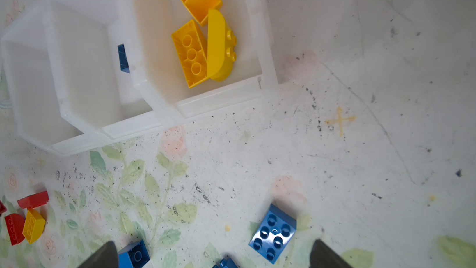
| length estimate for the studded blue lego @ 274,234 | 5.1 centimeters |
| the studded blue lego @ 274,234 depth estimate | 20.8 centimeters |
